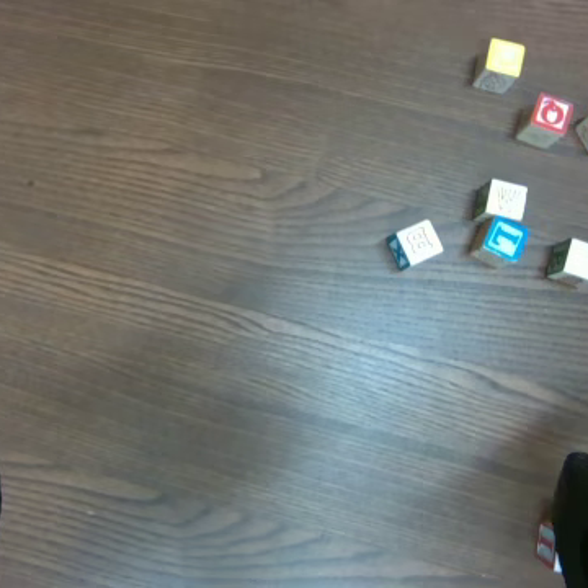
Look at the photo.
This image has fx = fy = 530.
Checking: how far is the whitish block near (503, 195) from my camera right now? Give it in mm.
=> It's 434 mm away.
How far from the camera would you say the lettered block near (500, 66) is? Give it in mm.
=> The camera is 450 mm from the lettered block near (500, 66).
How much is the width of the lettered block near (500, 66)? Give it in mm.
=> That'd be about 37 mm.
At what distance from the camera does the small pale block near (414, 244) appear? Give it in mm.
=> Close to 428 mm.
